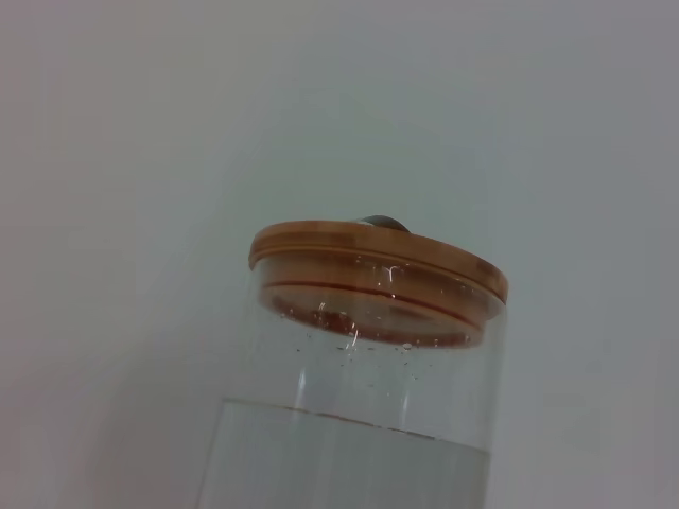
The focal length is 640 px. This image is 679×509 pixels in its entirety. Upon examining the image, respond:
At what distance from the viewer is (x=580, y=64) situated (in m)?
0.562

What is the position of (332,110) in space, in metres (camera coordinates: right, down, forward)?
(0.000, -0.114, 0.500)

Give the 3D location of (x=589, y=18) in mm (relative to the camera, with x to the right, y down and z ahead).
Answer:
(223, -209, 568)

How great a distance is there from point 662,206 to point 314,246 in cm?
37.4

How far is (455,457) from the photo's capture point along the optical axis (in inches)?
13.71

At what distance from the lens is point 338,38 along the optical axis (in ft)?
1.677

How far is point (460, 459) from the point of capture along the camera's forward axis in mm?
356

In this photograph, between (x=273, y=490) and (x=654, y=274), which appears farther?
(x=654, y=274)

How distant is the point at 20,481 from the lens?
1.331 ft

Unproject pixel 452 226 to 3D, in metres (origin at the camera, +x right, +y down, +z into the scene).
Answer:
(0.094, -0.025, 0.509)

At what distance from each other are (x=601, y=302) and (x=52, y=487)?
0.427 metres

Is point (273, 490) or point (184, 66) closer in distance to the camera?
point (273, 490)

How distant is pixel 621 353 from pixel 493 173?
18.0 centimetres

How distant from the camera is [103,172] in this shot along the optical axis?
448 millimetres

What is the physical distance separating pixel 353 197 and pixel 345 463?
226mm

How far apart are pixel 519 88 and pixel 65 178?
36.3cm

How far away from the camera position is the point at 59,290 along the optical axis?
42.8cm

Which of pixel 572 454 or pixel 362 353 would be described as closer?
pixel 362 353

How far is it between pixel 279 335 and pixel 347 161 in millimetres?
166

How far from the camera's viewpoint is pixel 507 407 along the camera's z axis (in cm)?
49.9

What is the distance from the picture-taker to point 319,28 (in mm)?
508
